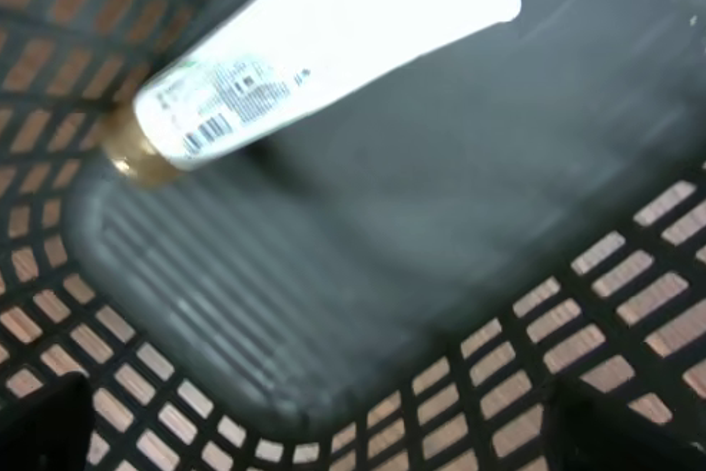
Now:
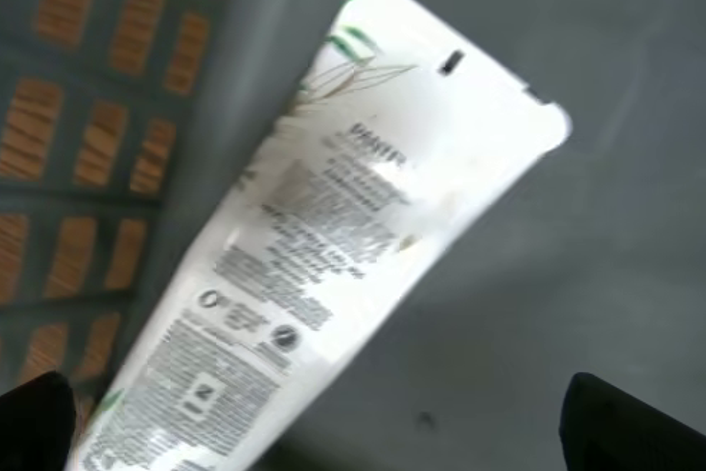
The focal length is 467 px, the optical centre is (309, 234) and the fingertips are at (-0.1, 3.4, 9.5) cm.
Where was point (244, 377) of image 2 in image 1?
[274, 82]
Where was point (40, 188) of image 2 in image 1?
out of view
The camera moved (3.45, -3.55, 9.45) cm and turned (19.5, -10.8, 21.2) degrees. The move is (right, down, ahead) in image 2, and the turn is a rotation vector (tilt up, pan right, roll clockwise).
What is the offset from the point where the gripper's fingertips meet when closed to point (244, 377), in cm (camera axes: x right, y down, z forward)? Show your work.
In image 1: (274, 82)
Lens distortion: small
Without the rotation = (274, 82) rotated by (-19.5, 10.8, -21.2) degrees = (339, 249)
Shift in y = 249 - 377 = -128 px
Pixels from centre = 249 - 234 = 15 px
Depth = (focal length * move down - pixels from centre * move ahead) / shift = (467 * (-3.55) - 15 * 9.45) / (-128) = (-1657.85 - 141.75) / (-128) = -1799.6 / (-128) = 14.1 cm
Right of the camera = (x - centre x) * depth / focal length = (244 - 309) * 14.1 / 467 = -2.0 cm
Down from the camera = (y - centre y) * depth / focal length = (377 - 234) * 14.1 / 467 = 4.3 cm
Offset = (right, down, depth) - fingertips = (-2.0, 4.3, 14.1) - (-0.1, 3.4, 9.5) = (-1.9, 0.9, 4.6) cm
If I closed now, would that point be between the fingertips? no
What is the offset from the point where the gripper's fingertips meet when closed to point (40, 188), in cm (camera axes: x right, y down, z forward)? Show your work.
In image 1: out of view, so can't triangulate
Depth ≈ 13.1 cm
Right of the camera = (x - centre x) * depth / focal length = (40 - 309) * 13.1 / 467 = -7.5 cm
Down from the camera = (y - centre y) * depth / focal length = (188 - 234) * 13.1 / 467 = -1.3 cm
Offset = (right, down, depth) - fingertips = (-7.5, -1.3, 13.1) - (-0.1, 3.4, 9.5) = (-7.4, -4.7, 3.6) cm
If I closed now, would that point be between the fingertips? no
